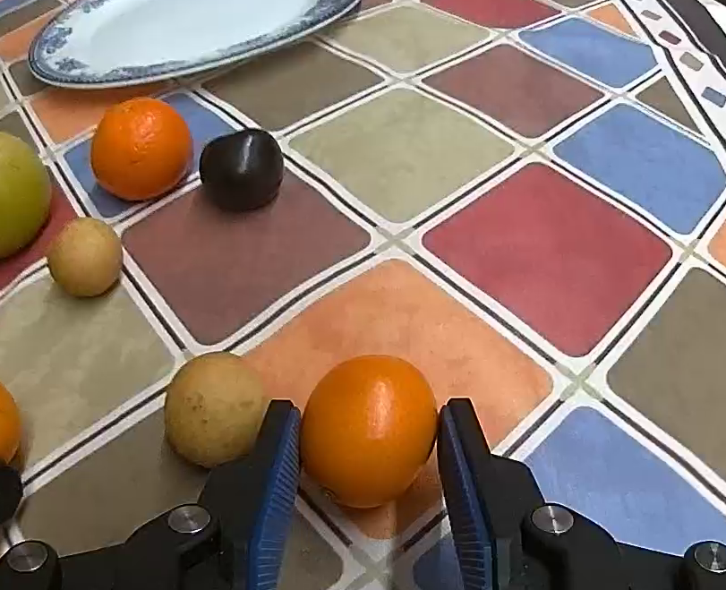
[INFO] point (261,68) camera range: 26cm.
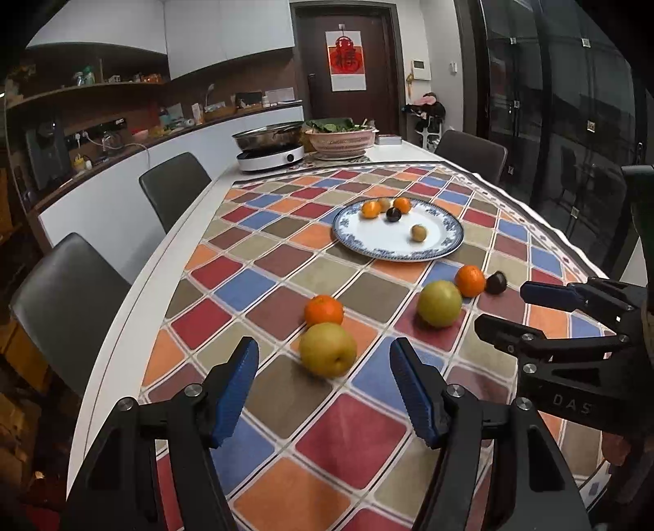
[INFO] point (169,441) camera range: 5cm.
